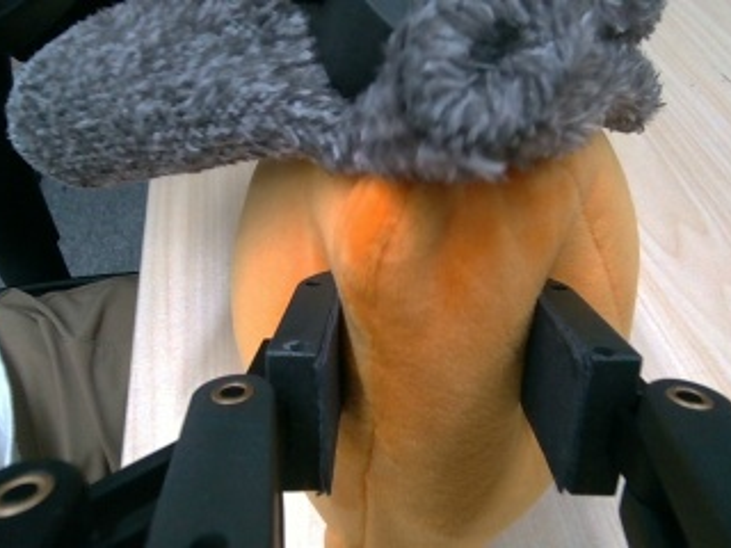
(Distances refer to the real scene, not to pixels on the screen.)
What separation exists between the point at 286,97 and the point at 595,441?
7.3cm

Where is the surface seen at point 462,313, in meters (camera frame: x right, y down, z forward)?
(0.015, 0.006, 0.077)

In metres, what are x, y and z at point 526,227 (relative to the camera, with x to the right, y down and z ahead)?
(0.025, -0.007, 0.078)

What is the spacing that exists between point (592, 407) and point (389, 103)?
0.051 meters

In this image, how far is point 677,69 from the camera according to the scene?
30.7cm

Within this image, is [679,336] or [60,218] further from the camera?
[60,218]

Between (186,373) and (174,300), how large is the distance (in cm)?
3.5

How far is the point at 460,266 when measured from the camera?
0.074 metres

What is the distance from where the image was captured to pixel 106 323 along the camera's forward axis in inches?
11.77

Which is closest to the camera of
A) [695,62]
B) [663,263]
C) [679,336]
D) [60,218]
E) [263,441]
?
[263,441]

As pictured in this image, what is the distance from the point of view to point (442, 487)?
8.8 cm

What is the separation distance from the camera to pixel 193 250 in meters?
0.225

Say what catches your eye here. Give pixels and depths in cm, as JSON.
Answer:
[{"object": "orange plush", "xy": [446, 309], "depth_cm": 7.6}]

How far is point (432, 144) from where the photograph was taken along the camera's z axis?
0.202ft

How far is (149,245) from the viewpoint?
0.227 meters

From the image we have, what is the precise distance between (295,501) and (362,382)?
0.101 m

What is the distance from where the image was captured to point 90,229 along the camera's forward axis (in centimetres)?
110.3

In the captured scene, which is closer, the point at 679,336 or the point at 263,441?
the point at 263,441
